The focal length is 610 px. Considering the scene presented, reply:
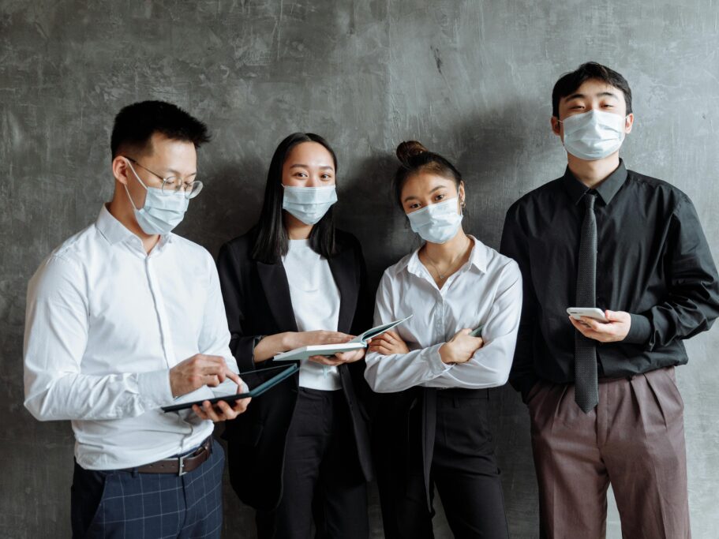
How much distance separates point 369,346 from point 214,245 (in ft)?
3.03

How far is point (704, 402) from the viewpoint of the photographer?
247 centimetres

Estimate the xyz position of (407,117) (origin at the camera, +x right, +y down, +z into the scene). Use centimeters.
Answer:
(20, -63, 253)

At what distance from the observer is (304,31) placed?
2.56m

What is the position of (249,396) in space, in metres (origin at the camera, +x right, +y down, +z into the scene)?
(-0.30, 0.34, 1.64)

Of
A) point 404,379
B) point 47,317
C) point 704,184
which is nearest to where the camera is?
point 47,317

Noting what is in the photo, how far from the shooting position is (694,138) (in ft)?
7.92

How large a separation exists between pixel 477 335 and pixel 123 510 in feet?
3.95

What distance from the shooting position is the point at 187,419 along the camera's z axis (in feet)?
5.79

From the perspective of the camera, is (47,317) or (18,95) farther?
(18,95)

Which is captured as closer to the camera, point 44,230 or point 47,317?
point 47,317

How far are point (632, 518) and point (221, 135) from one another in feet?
7.08

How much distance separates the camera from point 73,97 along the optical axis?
2.64m

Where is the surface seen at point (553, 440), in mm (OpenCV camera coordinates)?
(674, 594, 2095)

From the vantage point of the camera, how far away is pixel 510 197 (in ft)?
8.28

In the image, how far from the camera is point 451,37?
2.49m

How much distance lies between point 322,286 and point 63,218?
1.26 m

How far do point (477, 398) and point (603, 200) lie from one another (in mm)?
812

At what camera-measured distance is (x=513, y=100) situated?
2490mm

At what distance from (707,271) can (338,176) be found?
1436 millimetres

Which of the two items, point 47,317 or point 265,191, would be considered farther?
point 265,191

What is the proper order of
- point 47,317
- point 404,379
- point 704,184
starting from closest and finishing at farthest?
point 47,317 → point 404,379 → point 704,184

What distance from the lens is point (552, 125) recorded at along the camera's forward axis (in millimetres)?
2206
